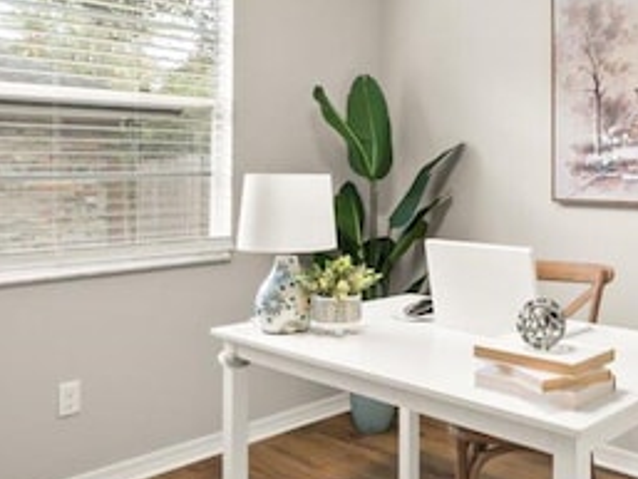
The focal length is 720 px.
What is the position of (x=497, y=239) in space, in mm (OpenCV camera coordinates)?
(842, 2, 3319)

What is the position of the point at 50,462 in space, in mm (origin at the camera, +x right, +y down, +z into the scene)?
(-907, 788, 3052)

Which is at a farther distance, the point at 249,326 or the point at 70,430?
the point at 70,430

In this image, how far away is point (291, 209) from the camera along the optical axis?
2082mm

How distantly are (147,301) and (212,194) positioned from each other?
1.71 feet

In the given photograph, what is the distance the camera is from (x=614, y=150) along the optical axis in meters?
2.73

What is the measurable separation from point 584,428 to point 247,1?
2648mm

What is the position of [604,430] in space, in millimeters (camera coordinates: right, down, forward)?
(554, 375, 1354)

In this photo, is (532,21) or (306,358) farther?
(532,21)

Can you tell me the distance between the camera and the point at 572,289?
2.97m

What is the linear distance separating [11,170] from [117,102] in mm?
456

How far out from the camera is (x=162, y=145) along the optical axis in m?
3.26

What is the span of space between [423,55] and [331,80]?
0.48 meters

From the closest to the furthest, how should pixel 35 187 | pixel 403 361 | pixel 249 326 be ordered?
pixel 403 361, pixel 249 326, pixel 35 187

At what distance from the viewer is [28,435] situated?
9.84 feet

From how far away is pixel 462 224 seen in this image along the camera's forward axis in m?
3.50

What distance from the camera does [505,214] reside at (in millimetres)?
3269

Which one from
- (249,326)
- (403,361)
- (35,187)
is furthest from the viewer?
(35,187)

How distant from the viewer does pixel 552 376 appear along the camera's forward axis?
56.6 inches

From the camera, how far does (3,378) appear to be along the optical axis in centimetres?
294

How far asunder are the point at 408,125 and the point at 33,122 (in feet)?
5.52

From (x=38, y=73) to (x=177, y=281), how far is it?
973 mm

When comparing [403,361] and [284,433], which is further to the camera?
[284,433]
